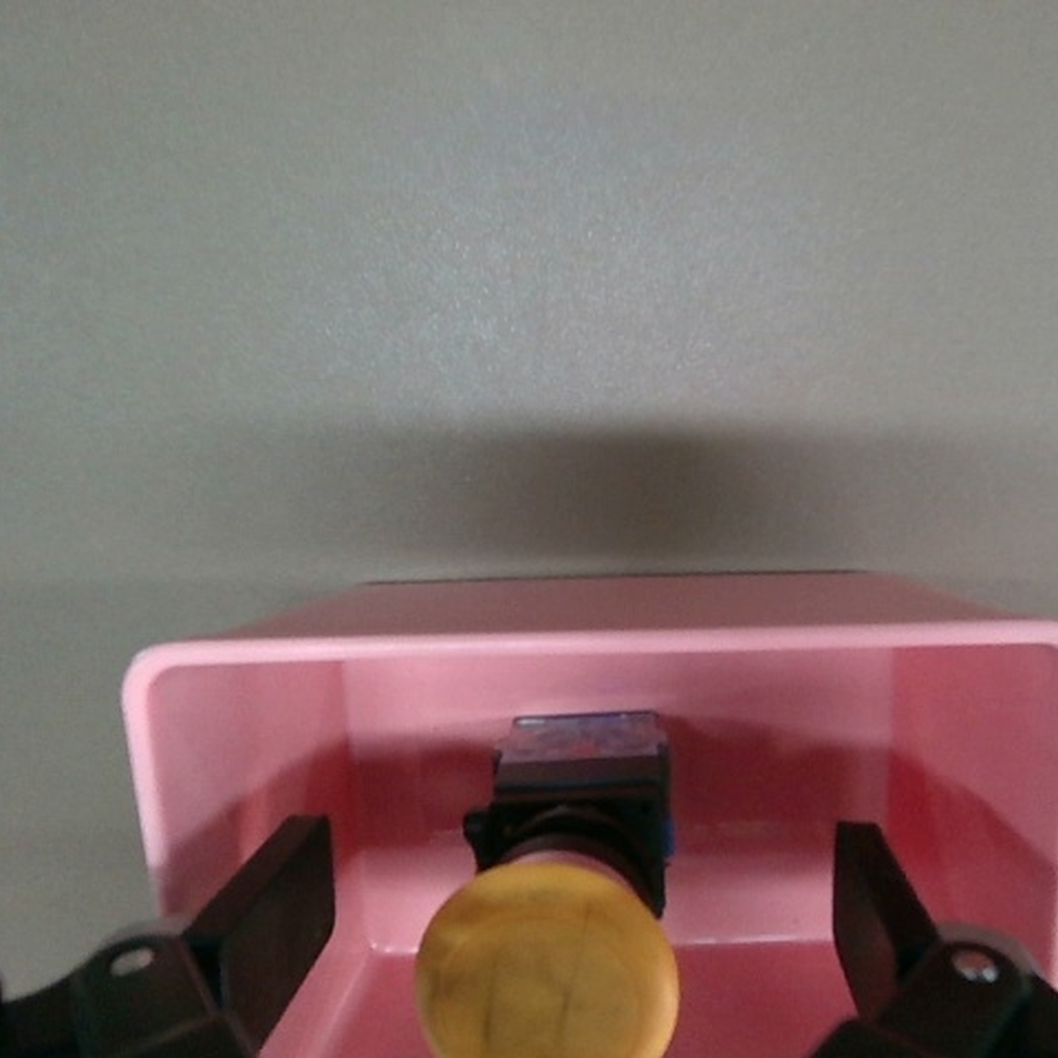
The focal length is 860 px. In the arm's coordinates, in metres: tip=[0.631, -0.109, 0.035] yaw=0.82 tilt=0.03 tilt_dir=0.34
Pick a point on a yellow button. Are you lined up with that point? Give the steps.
Yellow button: at (549, 973)
Where the gripper would land: (590, 842)
Offset right in the picture ~ -0.005 m
Offset up in the picture ~ 0.004 m
Picture right, in the arm's axes = (cos(yaw), sin(yaw)) = (cos(0.82), sin(0.82)) = (0.682, 0.731)
Picture up, in the arm's axes = (-sin(yaw), cos(yaw)) = (-0.731, 0.682)
Move = offset right * picture right + offset up * picture up = -0.005 * (0.682, 0.731) + 0.004 * (-0.731, 0.682) = (-0.006, -0.001) m
Target = tip + move = (0.631, -0.109) + (-0.006, -0.001) = (0.625, -0.110) m
Distance to move = sqrt((-0.006)**2 + (-0.001)**2) = 0.006 m
Lined up (within 0.02 m)? 0.006 < 0.02, so yes
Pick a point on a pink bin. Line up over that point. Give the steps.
Pink bin: at (600, 646)
Where the gripper would land: (590, 842)
Offset right in the picture ~ 0.004 m
Offset up in the picture ~ 0.047 m
Picture right, in the arm's axes = (cos(yaw), sin(yaw)) = (cos(0.82), sin(0.82)) = (0.682, 0.731)
Picture up, in the arm's axes = (-sin(yaw), cos(yaw)) = (-0.731, 0.682)
Move = offset right * picture right + offset up * picture up = 0.004 * (0.682, 0.731) + 0.047 * (-0.731, 0.682) = (-0.032, 0.035) m
Target = tip + move = (0.631, -0.109) + (-0.032, 0.035) = (0.599, -0.074) m
Distance to move = sqrt((-0.032)**2 + 0.035**2) = 0.047 m
Lined up already (within 0.02 m)? 0.047 >= 0.02, so no
